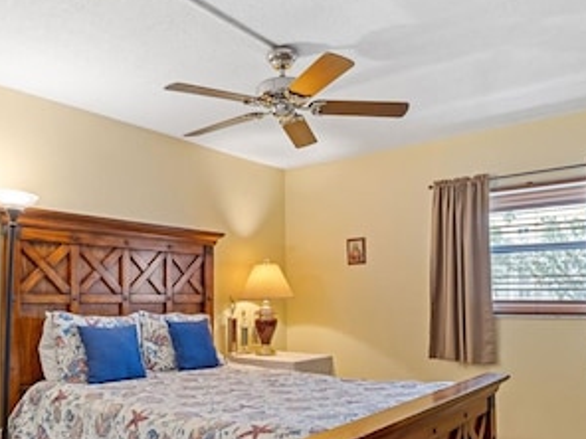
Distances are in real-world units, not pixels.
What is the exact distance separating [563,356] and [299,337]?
2.47 meters

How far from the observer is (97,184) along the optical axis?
413cm

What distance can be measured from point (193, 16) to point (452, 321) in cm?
306

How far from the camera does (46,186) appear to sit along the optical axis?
3810mm

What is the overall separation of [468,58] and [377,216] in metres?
2.08

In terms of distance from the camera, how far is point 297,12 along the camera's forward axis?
2.77 meters

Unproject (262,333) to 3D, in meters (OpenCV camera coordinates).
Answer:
(-0.29, 1.07, 4.98)

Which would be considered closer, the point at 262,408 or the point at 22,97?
the point at 262,408

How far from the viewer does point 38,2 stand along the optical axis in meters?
2.69

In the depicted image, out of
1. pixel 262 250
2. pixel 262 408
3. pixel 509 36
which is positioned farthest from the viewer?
pixel 262 250

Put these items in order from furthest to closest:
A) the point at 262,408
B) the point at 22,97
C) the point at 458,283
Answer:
the point at 458,283 > the point at 22,97 > the point at 262,408

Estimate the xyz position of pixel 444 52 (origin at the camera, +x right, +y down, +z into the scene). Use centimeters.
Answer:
(84, -91, 325)

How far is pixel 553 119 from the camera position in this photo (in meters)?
4.38

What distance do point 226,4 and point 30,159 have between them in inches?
74.4

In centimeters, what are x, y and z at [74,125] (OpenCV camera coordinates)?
(-158, -65, 405)

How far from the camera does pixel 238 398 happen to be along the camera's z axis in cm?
280

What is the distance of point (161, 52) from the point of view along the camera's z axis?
3194mm

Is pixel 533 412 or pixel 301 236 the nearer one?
pixel 533 412

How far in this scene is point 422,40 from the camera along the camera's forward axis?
3093 millimetres

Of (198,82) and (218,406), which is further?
(198,82)

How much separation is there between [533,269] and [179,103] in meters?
2.97

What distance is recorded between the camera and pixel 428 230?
486 centimetres

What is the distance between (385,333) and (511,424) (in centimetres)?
131
